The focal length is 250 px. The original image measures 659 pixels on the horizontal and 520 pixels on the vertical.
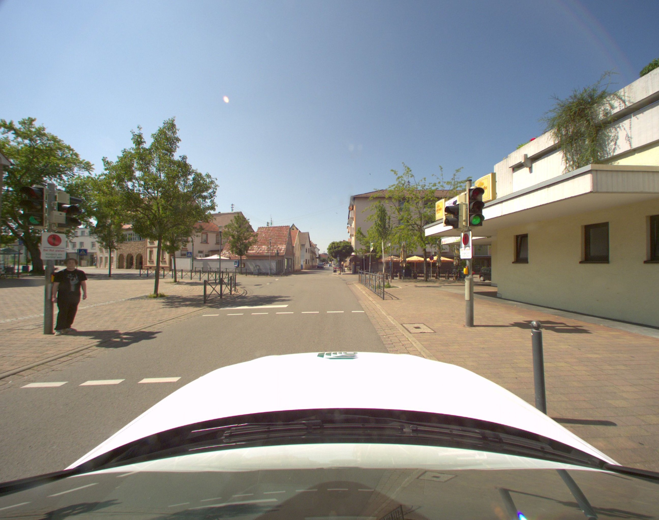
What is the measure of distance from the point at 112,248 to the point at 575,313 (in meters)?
34.2

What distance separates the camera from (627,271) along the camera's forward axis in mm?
5631

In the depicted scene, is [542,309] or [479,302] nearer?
[542,309]

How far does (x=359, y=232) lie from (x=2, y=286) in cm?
3093

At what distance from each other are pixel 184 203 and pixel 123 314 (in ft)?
14.9

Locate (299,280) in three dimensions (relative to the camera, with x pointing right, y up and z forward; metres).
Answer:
(-3.16, -1.96, 22.34)

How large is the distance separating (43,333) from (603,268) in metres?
13.1

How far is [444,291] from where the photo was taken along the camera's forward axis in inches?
457

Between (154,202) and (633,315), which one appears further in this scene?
(154,202)

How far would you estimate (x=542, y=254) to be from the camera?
7832 mm

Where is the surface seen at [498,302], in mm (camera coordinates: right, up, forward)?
(5574, -1458, 8351)

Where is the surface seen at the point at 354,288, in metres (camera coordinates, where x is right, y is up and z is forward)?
(1.25, -1.85, 15.56)

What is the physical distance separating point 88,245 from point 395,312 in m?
83.1

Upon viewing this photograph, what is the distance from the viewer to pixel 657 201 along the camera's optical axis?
16.8ft

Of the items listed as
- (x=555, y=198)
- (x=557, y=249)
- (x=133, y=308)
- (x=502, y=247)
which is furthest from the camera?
(x=502, y=247)

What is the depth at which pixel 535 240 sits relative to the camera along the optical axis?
806cm

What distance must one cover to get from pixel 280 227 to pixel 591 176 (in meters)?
38.7

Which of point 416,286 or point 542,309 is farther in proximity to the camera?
point 416,286

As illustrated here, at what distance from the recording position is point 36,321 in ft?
21.4

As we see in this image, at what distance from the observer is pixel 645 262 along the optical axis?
529cm

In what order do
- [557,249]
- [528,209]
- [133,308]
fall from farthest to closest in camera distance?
[133,308]
[557,249]
[528,209]

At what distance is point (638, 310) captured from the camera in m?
5.44

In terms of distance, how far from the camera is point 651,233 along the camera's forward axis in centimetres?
536
